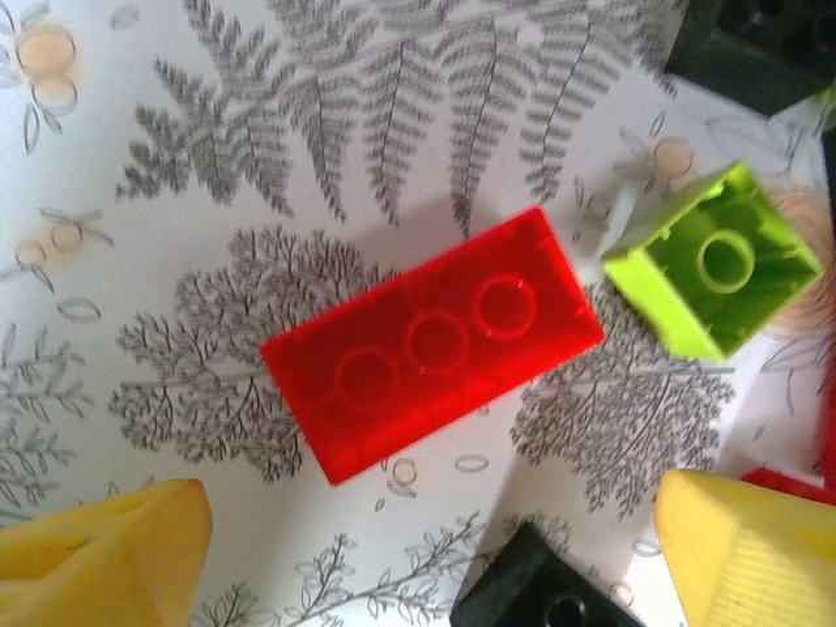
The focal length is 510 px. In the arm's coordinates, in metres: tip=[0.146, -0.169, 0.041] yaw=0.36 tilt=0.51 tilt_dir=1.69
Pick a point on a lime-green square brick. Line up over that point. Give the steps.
Lime-green square brick: at (715, 261)
Going straight down, the gripper lands at: (414, 460)
Error right in the image ≈ 0.068 m
Error up in the image ≈ 0.046 m
Image right, in the arm's axes = (cos(yaw), sin(yaw)) = (cos(0.36), sin(0.36)) = (0.936, 0.352)
Image up, in the arm's axes = (-sin(yaw), cos(yaw)) = (-0.352, 0.936)
Move = error right × image right + error up × image up = 0.068 × (0.936, 0.352) + 0.046 × (-0.352, 0.936) = (0.047, 0.067) m
New position = tip + move = (0.146, -0.169) + (0.047, 0.067) = (0.193, -0.102) m
Length of the move = √(0.047² + 0.067²) = 0.082 m
Already lined up (within 0.02 m)? 0.082 ≥ 0.02, so no
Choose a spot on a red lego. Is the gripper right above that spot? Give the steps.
Red lego: at (382, 371)
Going straight down, the gripper lands at: (414, 460)
Error right in the image ≈ -0.008 m
Error up in the image ≈ 0.023 m
Image right, in the arm's axes = (cos(yaw), sin(yaw)) = (cos(0.36), sin(0.36)) = (0.936, 0.352)
Image up, in the arm's axes = (-sin(yaw), cos(yaw)) = (-0.352, 0.936)
Move = error right × image right + error up × image up = -0.008 × (0.936, 0.352) + 0.023 × (-0.352, 0.936) = (-0.016, 0.019) m
New position = tip + move = (0.146, -0.169) + (-0.016, 0.019) = (0.130, -0.150) m
Length of the move = √((-0.016)² + 0.019²) = 0.025 m
Lined up (within 0.02 m)? 0.025 ≥ 0.02, so no
